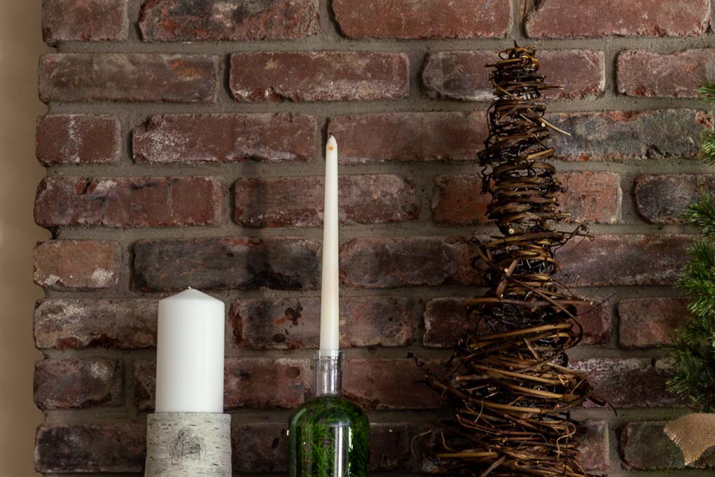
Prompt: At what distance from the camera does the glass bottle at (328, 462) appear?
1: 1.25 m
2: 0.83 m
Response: 1

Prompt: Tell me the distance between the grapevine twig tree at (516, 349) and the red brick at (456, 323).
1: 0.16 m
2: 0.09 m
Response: 1

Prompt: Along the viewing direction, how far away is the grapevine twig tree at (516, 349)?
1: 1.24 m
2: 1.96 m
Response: 1

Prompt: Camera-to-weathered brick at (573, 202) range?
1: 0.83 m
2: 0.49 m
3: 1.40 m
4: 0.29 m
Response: 3

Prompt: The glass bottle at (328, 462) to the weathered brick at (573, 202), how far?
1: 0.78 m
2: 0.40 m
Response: 2

